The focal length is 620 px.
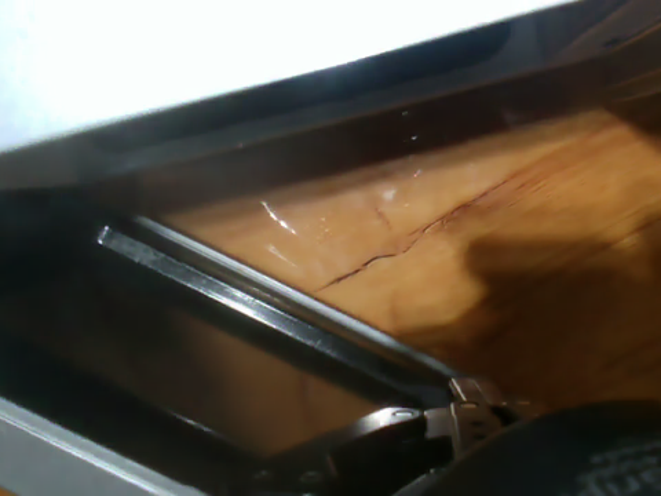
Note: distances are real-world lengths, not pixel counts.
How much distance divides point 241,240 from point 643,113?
291 mm

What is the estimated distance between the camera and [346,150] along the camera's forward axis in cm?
43.6

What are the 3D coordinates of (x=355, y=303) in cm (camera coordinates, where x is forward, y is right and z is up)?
(45.3, 1.9, -4.1)

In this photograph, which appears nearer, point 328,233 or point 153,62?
point 153,62

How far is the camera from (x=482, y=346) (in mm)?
446

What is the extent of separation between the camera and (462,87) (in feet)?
1.315

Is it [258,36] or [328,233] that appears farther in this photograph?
[328,233]

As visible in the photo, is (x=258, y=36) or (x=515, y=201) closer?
(x=258, y=36)

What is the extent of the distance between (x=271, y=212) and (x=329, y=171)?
0.051 meters

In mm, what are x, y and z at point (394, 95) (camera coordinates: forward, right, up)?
(399, 41, 98)

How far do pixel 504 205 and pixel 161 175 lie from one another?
0.244m

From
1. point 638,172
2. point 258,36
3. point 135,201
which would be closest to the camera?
point 258,36

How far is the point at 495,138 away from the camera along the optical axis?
423mm

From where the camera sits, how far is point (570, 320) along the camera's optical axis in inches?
17.15

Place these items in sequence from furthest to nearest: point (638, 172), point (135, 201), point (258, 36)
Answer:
point (135, 201) → point (638, 172) → point (258, 36)

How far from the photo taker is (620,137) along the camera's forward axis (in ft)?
1.353

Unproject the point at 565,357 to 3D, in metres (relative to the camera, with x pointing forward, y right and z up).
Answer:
(0.440, 0.169, -0.079)

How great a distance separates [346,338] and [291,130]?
0.153 meters

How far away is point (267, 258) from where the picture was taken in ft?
1.492

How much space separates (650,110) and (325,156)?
221mm

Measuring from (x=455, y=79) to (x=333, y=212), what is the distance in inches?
4.89

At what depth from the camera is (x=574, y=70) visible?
410mm

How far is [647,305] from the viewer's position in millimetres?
427
